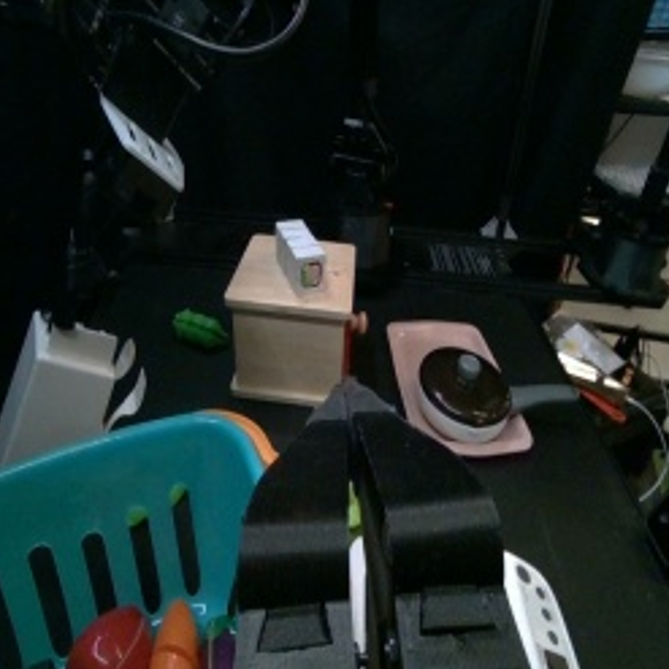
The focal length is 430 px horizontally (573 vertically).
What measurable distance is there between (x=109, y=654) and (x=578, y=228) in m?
0.97

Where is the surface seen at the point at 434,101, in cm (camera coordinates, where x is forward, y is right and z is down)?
(82.6, 19.5, -34.1)

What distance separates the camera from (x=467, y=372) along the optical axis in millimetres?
502

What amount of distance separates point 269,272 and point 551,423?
0.38 m

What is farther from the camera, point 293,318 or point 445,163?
point 445,163

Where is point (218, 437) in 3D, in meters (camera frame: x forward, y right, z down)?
(0.310, -0.085, 0.056)

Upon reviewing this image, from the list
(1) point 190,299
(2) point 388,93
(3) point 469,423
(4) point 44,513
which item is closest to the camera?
(4) point 44,513

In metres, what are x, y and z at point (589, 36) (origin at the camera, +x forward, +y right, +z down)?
(0.754, 0.457, -0.402)

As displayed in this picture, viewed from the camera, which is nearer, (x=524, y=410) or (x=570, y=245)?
(x=524, y=410)

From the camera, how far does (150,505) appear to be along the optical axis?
31.4cm

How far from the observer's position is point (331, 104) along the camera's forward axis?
0.83m

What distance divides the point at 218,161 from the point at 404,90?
0.39 meters

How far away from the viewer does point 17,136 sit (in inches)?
20.16

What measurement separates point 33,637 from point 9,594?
30mm

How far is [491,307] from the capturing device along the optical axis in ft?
2.36

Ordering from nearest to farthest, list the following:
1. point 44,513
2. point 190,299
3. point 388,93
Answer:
point 44,513
point 190,299
point 388,93

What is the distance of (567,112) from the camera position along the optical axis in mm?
804

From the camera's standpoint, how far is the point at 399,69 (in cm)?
80.6

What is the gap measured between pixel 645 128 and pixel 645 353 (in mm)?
411

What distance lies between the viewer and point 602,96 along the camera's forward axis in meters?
0.79

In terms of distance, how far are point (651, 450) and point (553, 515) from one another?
27.05 inches

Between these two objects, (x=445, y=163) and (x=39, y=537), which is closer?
(x=39, y=537)

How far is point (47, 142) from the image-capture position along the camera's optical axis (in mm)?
561
